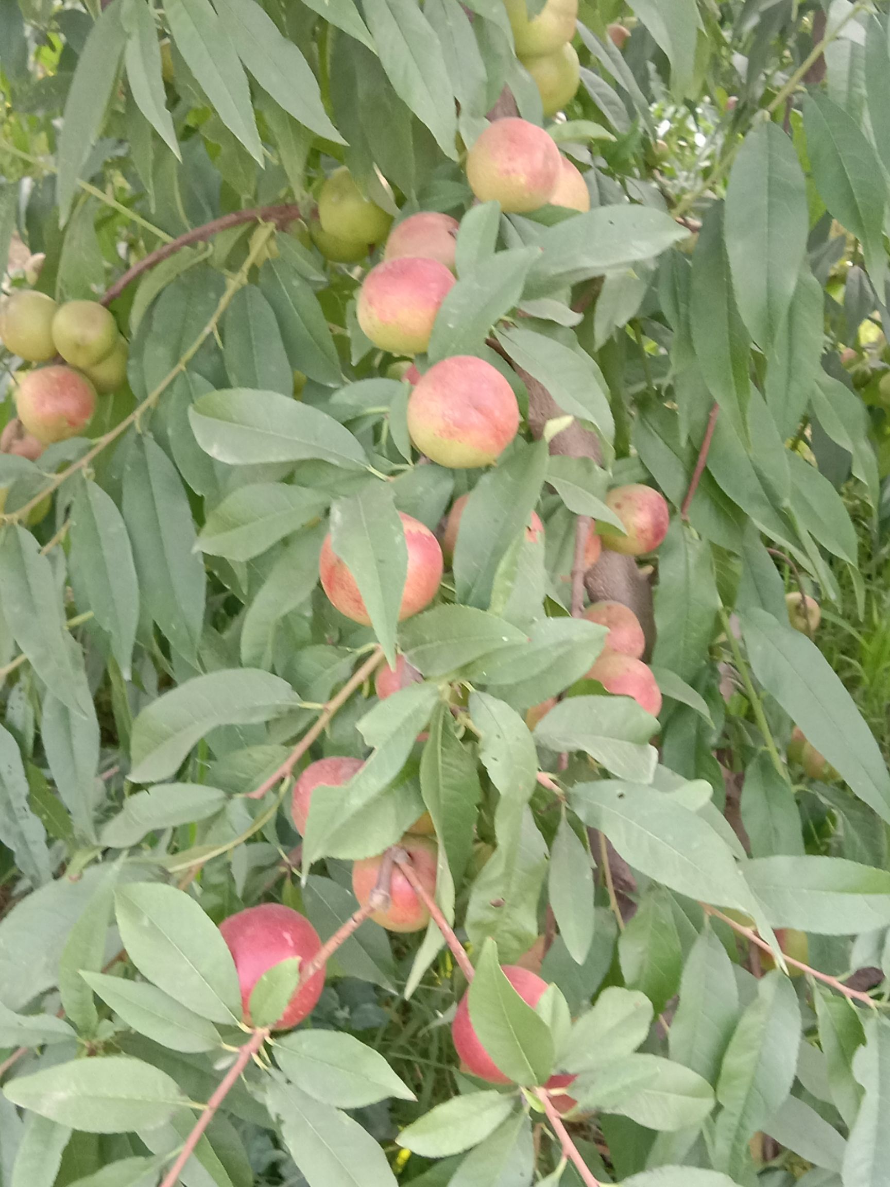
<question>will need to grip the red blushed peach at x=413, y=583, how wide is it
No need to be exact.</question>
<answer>49 millimeters</answer>
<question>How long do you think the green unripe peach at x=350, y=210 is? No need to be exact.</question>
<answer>46 millimeters</answer>
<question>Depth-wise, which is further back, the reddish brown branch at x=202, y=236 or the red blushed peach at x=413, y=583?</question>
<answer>The reddish brown branch</answer>
